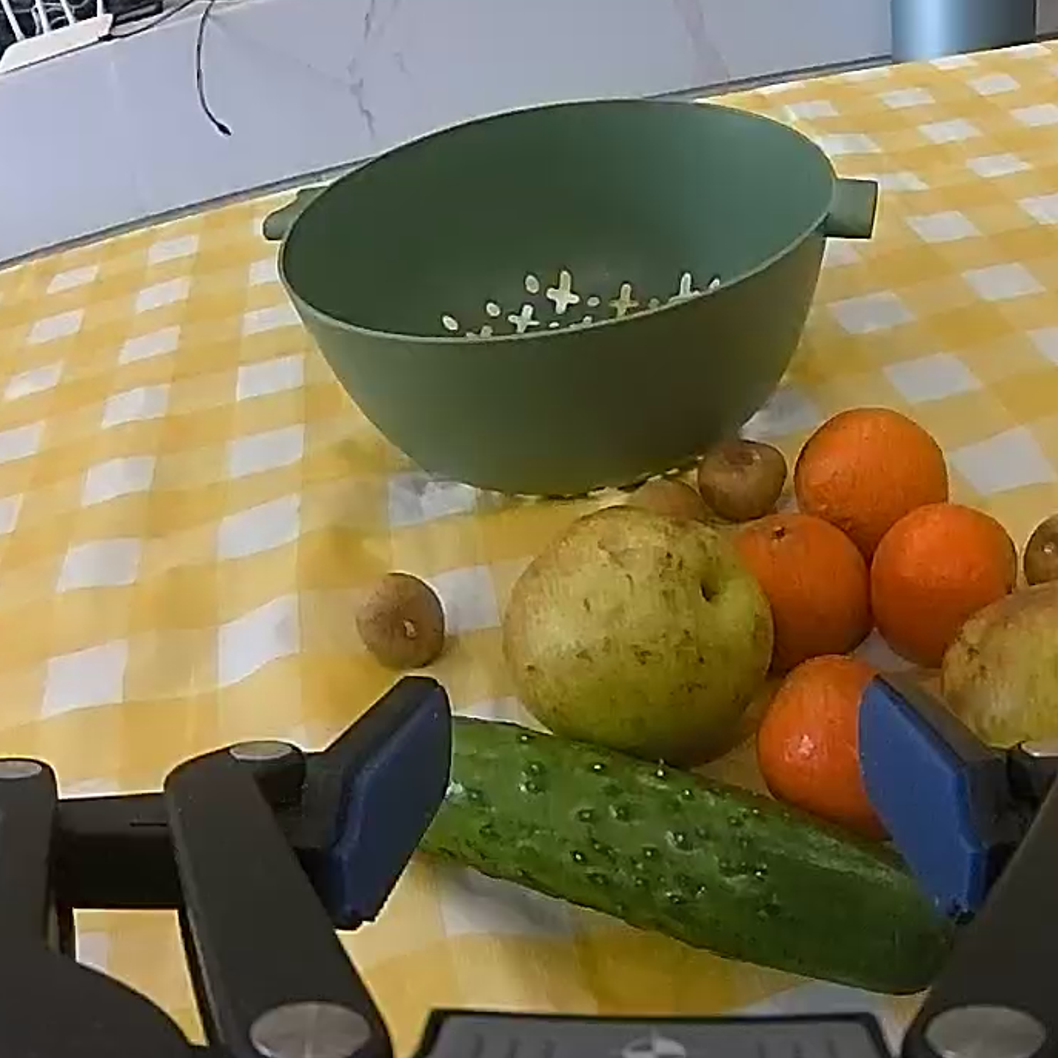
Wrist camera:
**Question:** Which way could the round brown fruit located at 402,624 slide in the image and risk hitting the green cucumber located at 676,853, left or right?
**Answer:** right

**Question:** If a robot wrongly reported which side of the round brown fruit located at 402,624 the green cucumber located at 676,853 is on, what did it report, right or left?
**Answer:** left

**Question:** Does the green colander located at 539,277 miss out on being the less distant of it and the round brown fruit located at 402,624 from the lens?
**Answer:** yes

